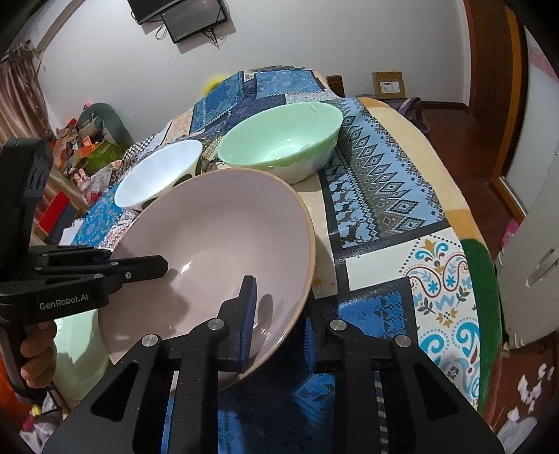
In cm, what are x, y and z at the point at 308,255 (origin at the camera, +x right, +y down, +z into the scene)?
(1.7, 1.1, 9.9)

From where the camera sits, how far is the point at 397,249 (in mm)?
123

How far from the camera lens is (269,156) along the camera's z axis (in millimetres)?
263

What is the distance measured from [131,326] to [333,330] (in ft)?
0.434

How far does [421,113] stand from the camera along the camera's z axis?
98.7 centimetres

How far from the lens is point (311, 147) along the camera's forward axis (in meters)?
0.168

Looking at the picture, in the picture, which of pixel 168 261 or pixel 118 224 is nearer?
pixel 168 261

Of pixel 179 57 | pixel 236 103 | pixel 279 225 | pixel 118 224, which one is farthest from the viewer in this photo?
pixel 179 57

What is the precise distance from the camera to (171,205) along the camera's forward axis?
0.162 meters

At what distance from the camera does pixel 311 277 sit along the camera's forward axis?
0.091 m

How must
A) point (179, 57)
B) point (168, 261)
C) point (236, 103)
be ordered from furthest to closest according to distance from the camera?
point (179, 57) > point (236, 103) > point (168, 261)

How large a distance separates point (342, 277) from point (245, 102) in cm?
56.6

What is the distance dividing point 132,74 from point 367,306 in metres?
1.876

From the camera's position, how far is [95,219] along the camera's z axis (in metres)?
0.358

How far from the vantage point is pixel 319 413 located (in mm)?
88

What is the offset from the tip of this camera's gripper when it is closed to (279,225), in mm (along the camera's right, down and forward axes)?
(3, -40, 2)

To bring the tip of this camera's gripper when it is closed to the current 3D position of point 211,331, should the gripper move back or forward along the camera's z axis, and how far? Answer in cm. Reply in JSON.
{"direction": "back", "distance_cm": 5.9}

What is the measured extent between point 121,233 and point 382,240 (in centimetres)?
30.2

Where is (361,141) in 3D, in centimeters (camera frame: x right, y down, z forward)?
(9.1, -9.2, 19.5)

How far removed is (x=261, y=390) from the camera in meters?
0.105

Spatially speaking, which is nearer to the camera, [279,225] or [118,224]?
[279,225]

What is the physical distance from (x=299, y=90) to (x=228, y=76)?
3.309 ft

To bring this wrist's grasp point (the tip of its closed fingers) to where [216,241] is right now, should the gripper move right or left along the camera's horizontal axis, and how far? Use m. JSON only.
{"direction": "left", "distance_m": 0.045}

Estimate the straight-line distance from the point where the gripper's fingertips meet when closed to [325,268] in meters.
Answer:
0.038

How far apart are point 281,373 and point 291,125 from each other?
0.268 m

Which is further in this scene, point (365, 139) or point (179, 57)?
point (179, 57)

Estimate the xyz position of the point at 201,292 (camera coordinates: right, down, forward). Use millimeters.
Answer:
(-53, 45, 149)
